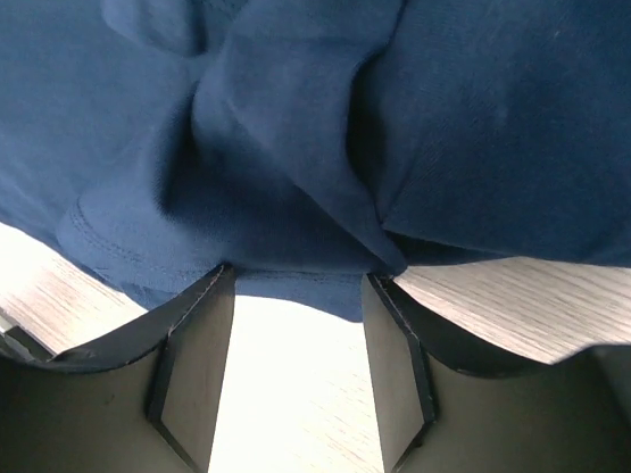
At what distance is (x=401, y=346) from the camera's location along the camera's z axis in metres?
0.093

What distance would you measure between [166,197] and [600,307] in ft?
0.408

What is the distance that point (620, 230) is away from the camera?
90mm

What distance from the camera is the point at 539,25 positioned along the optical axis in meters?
0.080

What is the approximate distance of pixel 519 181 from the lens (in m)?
0.094

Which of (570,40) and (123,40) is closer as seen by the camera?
(570,40)

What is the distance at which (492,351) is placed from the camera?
8.2cm

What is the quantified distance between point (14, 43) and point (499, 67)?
0.228 meters

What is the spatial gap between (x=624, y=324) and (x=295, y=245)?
0.092m

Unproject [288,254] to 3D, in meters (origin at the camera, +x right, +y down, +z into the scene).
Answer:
(-0.008, 0.005, 0.129)

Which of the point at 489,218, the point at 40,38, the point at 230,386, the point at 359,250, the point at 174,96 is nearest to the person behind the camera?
the point at 489,218

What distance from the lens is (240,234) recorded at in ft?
0.422

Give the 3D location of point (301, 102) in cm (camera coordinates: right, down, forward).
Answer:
(-0.3, -3.0, 10.0)

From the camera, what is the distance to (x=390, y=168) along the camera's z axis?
10.3cm

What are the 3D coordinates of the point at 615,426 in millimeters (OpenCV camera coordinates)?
(24, 15, 36)

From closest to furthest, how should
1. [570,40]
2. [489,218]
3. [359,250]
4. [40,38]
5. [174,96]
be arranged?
1. [570,40]
2. [489,218]
3. [359,250]
4. [174,96]
5. [40,38]

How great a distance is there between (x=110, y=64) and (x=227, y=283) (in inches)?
4.35

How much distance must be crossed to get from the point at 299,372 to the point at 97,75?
0.159 meters

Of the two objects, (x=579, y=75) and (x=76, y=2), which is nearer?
(x=579, y=75)

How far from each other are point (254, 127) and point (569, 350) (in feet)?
0.364

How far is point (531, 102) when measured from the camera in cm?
8.7

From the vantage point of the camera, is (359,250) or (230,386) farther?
(230,386)

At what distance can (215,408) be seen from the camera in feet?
0.411
